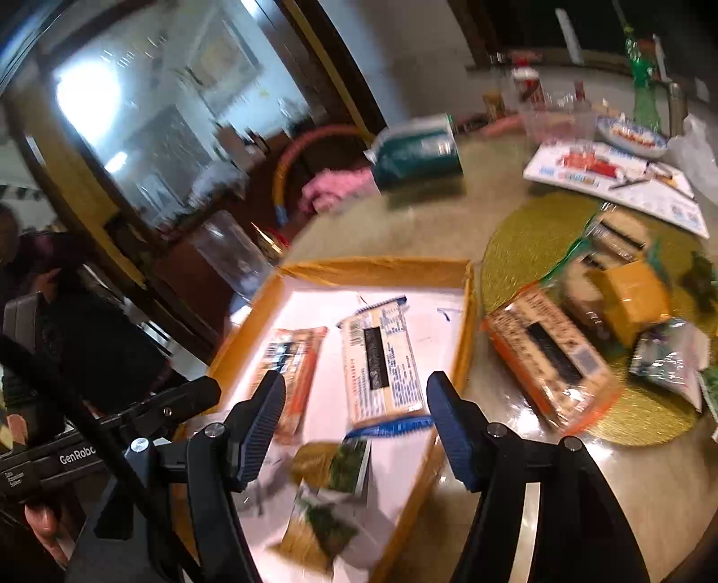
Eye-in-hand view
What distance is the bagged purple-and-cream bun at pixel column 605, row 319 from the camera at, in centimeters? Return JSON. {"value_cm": null}
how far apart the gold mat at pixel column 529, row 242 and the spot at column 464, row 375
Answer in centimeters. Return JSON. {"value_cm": 17.6}
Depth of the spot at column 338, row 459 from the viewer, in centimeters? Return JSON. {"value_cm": 15.8}
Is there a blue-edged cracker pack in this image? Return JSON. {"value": true}
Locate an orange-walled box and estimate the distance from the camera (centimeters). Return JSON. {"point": [377, 269], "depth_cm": 26.1}
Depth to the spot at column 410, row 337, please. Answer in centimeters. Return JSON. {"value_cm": 22.9}
